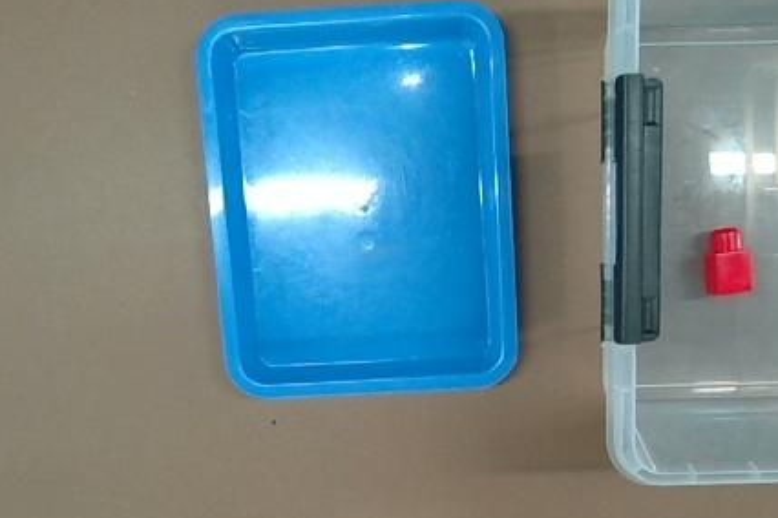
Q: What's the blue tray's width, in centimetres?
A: 26.2
